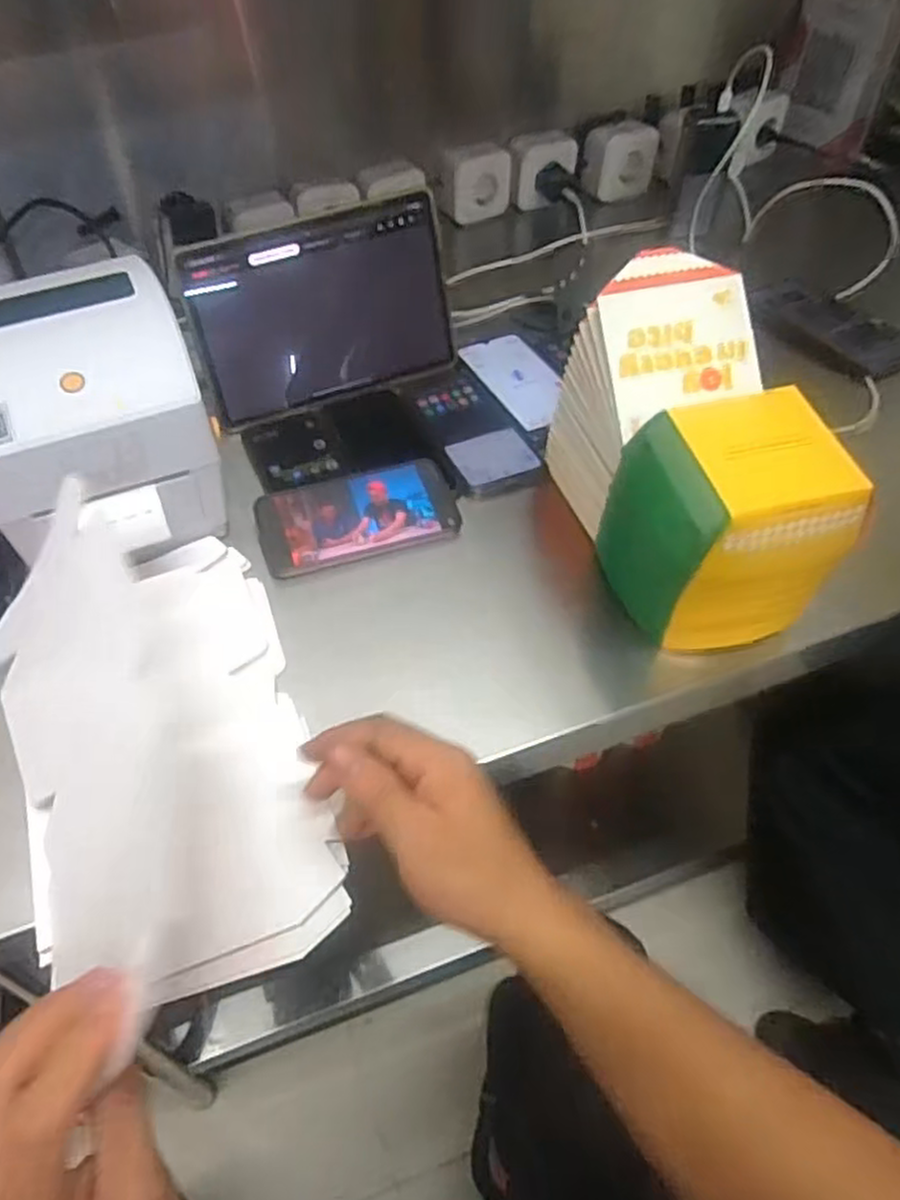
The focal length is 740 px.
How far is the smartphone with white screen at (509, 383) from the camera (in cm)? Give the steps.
Edges: (472, 344), (548, 426)
Physical size across the line of sight ≈ 11.2 cm
Size in pixels = √((548 − 472)² + (426 − 344)²) = 112 px
Depth = focal length × physical size ÷ size in pixels = 740 × 11.2 ÷ 112 = 74.0 cm
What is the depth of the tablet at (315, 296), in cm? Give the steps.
Edges: (196, 342), (444, 280)
Physical size across the line of sight ≈ 24.7 cm
Size in pixels = √((444 − 196)² + (342 − 280)²) = 256 px
Depth = focal length × physical size ÷ size in pixels = 740 × 24.7 ÷ 256 = 71.4 cm
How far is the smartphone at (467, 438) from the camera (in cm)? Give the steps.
Edges: (457, 362), (524, 485)
Physical size across the line of sight ≈ 13.3 cm
Size in pixels = √((524 − 457)² + (485 − 362)²) = 140 px
Depth = focal length × physical size ÷ size in pixels = 740 × 13.3 ÷ 140 = 70.3 cm
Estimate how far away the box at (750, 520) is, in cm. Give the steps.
Edges: (601, 516), (868, 516)
Physical size across the line of sight ≈ 17.9 cm
Size in pixels = 868 − 601 = 267 px
Depth = focal length × physical size ÷ size in pixels = 740 × 17.9 ÷ 267 = 49.6 cm
